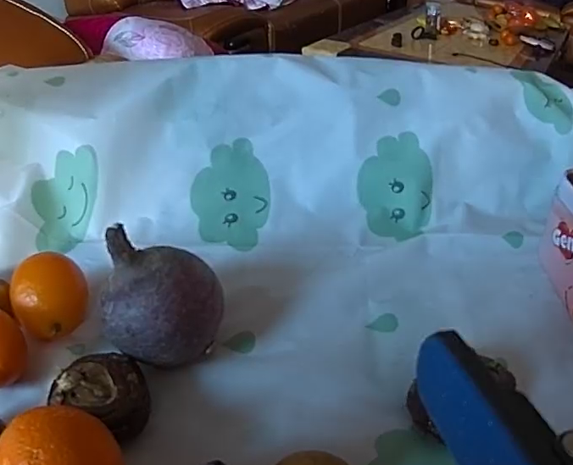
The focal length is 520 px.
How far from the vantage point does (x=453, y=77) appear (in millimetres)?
303

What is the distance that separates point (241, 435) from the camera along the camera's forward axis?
0.587ft

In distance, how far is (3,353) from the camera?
0.175 metres

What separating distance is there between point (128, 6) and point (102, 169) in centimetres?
222.4

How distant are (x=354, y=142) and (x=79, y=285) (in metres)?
0.167

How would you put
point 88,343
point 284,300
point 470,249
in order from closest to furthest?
point 88,343 < point 284,300 < point 470,249

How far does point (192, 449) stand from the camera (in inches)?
6.83

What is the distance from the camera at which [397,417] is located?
0.607 ft

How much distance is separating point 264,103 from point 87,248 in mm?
132

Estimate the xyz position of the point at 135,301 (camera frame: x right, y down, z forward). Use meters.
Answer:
(-0.054, 0.025, 0.180)

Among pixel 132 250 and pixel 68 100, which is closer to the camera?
pixel 132 250

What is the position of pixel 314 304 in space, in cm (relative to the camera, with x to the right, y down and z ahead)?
(1.3, 3.3, 23.5)

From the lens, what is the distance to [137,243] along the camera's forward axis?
27.0 cm

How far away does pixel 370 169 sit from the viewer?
285mm

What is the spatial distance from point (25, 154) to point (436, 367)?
0.871 ft

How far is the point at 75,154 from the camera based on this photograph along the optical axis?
276mm

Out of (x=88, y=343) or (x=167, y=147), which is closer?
(x=88, y=343)

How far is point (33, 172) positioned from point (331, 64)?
0.194 metres

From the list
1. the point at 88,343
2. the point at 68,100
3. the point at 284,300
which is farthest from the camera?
the point at 68,100

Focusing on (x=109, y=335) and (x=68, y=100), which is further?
(x=68, y=100)

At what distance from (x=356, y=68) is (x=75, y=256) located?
0.201 meters

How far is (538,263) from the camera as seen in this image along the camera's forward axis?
0.260 meters

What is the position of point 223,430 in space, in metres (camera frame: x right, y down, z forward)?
(-0.021, 0.073, 0.181)
